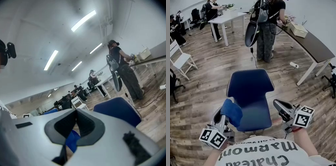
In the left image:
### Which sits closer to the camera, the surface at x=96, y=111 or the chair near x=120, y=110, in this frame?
The chair near x=120, y=110, it seems.

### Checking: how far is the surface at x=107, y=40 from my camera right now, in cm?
377.6 cm, roughly.

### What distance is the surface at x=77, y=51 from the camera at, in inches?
That's 140.3 in.

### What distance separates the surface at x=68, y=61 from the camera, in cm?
Roughly 397.7 cm.

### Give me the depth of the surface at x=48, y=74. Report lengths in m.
Maybe 3.534 m.

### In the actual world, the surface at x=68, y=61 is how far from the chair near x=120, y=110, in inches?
Straight line: 174.8 in.

